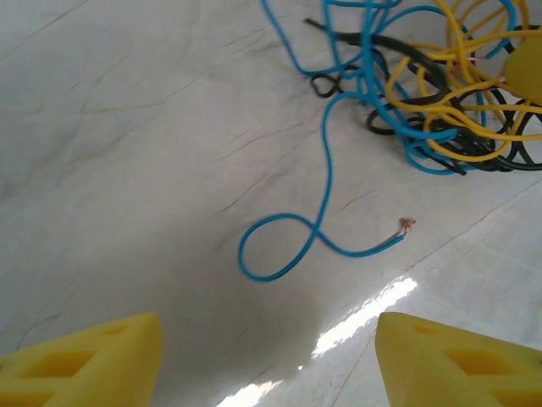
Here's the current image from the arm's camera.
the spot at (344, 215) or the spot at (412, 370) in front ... The spot at (412, 370).
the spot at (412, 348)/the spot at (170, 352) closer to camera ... The spot at (412, 348).
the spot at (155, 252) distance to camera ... 12.6 cm.
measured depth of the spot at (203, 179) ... 13.2 cm.
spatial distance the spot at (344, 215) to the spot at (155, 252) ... 7.8 cm.
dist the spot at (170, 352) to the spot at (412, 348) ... 8.8 cm.
